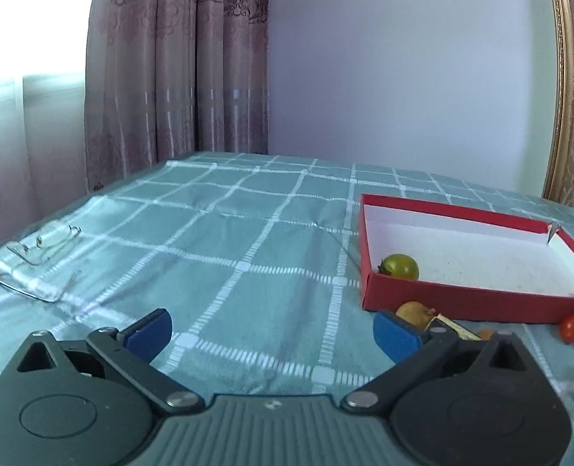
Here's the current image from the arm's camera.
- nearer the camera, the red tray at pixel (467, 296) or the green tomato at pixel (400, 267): the red tray
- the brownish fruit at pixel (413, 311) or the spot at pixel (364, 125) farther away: the spot at pixel (364, 125)
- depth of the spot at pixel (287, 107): 51 inches
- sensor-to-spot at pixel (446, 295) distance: 8 inches
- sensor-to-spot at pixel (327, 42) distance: 43 inches
